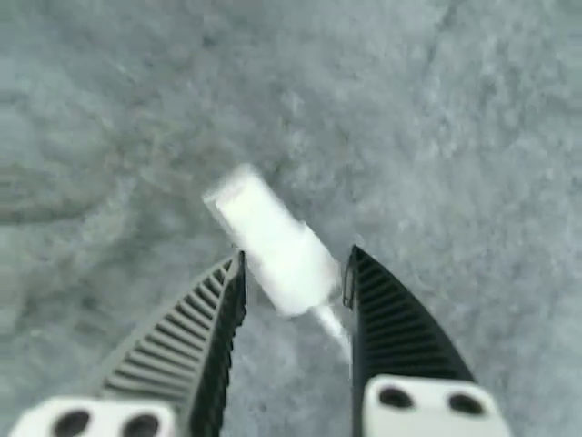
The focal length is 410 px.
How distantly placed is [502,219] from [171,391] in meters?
0.122

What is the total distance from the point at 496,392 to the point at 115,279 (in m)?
0.147

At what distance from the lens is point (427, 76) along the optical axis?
128 millimetres

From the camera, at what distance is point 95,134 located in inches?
4.15

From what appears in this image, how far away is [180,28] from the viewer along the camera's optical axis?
0.106m

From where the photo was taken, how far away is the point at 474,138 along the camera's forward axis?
0.447ft

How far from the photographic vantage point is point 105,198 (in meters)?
0.109

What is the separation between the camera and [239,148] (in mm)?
116

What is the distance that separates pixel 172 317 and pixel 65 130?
5.4cm

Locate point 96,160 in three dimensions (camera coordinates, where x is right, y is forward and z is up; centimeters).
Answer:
(-5.0, 10.7, 1.6)

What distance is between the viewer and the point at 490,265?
0.485ft

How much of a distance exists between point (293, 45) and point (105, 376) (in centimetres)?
9.5

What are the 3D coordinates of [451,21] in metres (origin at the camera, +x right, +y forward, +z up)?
(0.050, 0.126, 0.062)

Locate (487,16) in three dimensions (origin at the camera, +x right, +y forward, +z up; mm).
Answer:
(63, 129, 65)

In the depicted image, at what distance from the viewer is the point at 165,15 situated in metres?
0.105

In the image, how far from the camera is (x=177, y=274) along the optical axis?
0.385 feet

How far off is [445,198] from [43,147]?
11.9 centimetres

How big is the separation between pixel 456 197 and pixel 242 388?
0.094 m
